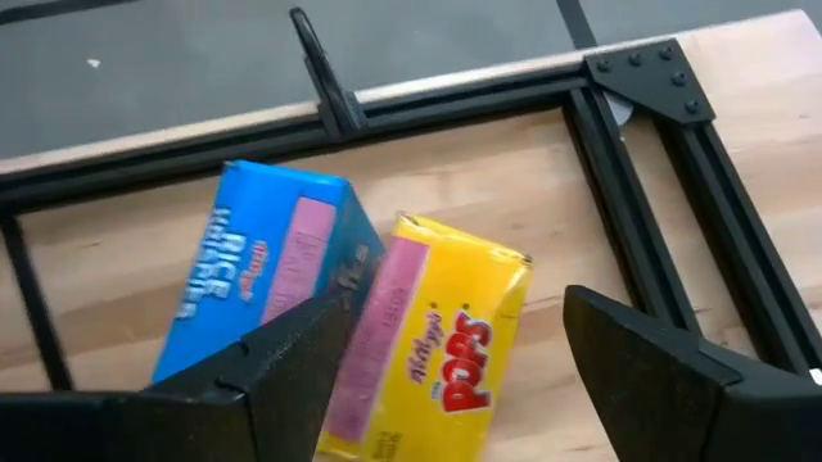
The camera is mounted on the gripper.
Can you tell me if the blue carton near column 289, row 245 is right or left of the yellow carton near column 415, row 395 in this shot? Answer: left
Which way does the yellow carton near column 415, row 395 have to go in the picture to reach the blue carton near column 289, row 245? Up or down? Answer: up
